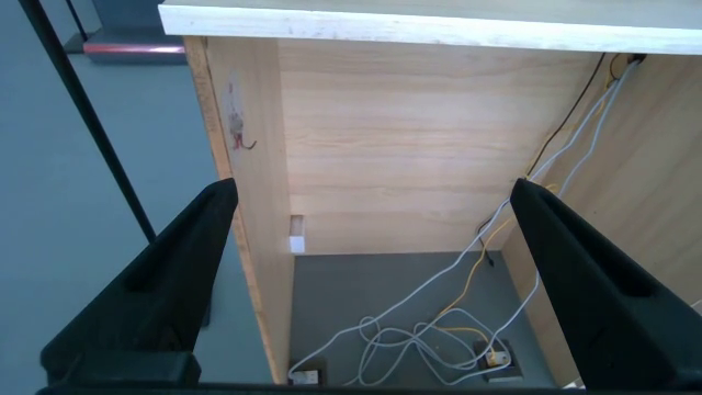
Operator: Say the depth of pixel [404, 292].
Robot: 1196 mm
Operator: pixel [204, 67] vs pixel [462, 314], which is further away
Robot: pixel [462, 314]
Operator: Out of pixel [453, 292] and pixel [116, 48], which is closer in?
Robot: pixel [453, 292]
